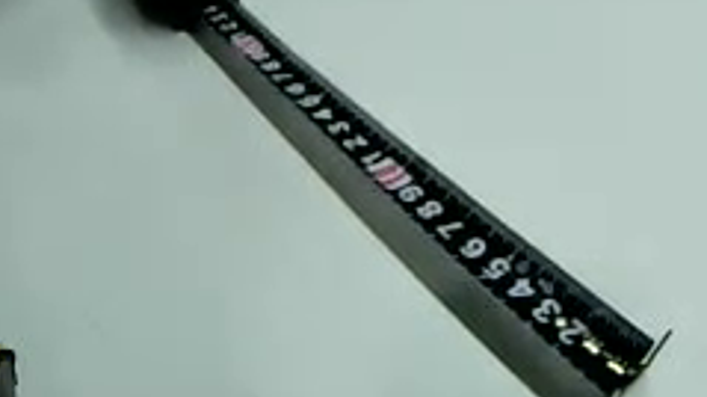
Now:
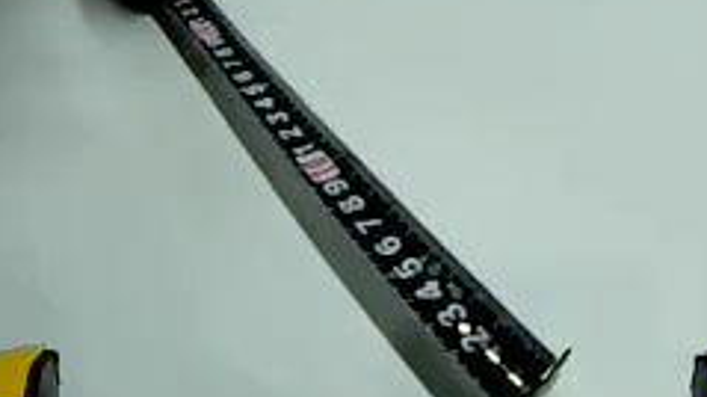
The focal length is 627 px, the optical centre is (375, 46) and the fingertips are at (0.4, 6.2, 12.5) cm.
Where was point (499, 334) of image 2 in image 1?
[595, 325]
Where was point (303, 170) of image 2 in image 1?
[375, 178]
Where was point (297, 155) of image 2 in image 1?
[366, 164]
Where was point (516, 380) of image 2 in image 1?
[615, 367]
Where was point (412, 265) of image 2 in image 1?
[500, 265]
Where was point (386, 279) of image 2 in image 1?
[477, 281]
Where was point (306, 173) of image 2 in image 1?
[379, 181]
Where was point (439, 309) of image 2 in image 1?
[533, 306]
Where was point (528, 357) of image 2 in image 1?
[625, 344]
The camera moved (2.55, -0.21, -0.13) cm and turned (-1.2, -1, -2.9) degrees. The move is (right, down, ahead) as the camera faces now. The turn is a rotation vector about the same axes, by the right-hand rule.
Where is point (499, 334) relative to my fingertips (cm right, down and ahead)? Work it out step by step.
In image 1: (595, 325)
Lens distortion: too large to triangulate
Depth ≈ 15.6 cm
Right of the camera ≈ 3.4 cm
Down from the camera ≈ 7.8 cm
From the fingertips = (right, down, depth) - fingertips = (3.4, 7.8, 15.6) - (0.4, 6.2, 12.5) = (3.0, 1.6, 3.1) cm
Is that point where the fingertips would close? no
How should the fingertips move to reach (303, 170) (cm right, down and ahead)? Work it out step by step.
In image 1: (375, 178)
Lens distortion: small
Without the rotation = (375, 178) rotated by (1.2, 1, 2.9) degrees = (380, 164)
Shift in x = 380 - 303 = 77 px
Pixels from centre = 380 - 375 = 5 px
Depth = (focal length * move right - pixels from centre * move ahead) / shift = (627 * 2.55 - 5 * (-0.13)) / 77 = (1598.85 - (-0.65)) / 77 = 1599.5 / 77 = 20.8 cm
Right of the camera = (x - centre x) * depth / focal length = (303 - 375) * 20.8 / 627 = -2.4 cm
Down from the camera = (y - centre y) * depth / focal length = (170 - 46) * 20.8 / 627 = 4.1 cm
From the fingertips = (right, down, depth) - fingertips = (-2.4, 4.1, 20.8) - (0.4, 6.2, 12.5) = (-2.8, -2.1, 8.3) cm
Is that point where the fingertips would close? no
